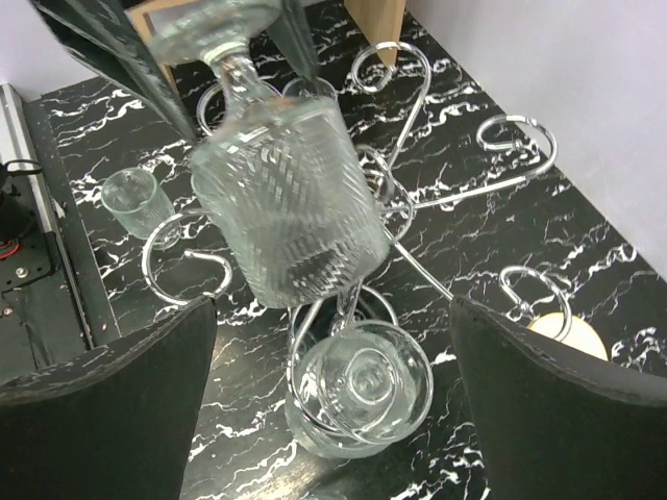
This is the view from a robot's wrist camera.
- depth at point column 502, row 291: 0.572 meters.
- measured distance point column 502, row 291 to point column 130, row 228: 0.507 meters.
- camera range to point column 130, row 228: 0.521 meters.
- measured distance point column 574, row 353 to point column 336, row 288: 0.093 meters.
